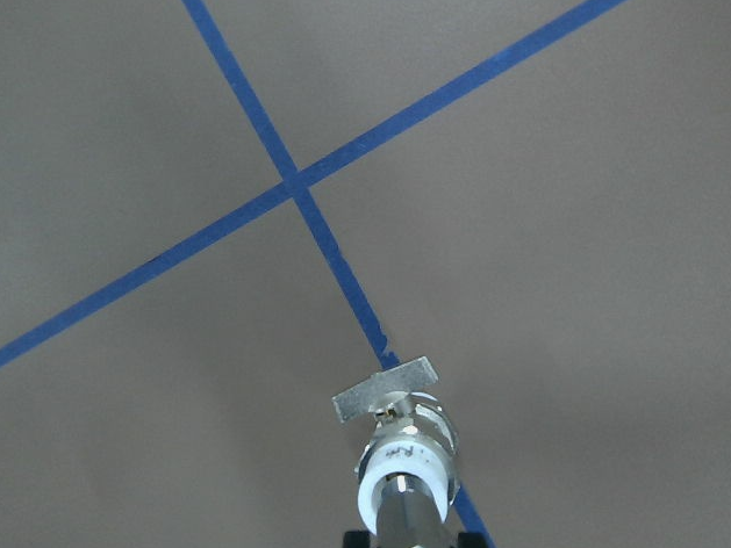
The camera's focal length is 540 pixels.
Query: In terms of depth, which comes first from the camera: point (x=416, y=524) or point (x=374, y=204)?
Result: point (x=416, y=524)
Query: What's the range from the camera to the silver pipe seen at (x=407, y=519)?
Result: 16.4 cm
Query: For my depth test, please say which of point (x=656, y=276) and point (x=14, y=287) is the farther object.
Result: point (x=14, y=287)
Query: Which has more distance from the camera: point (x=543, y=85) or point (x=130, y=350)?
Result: point (x=130, y=350)
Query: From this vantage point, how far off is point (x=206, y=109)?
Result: 30.5 cm
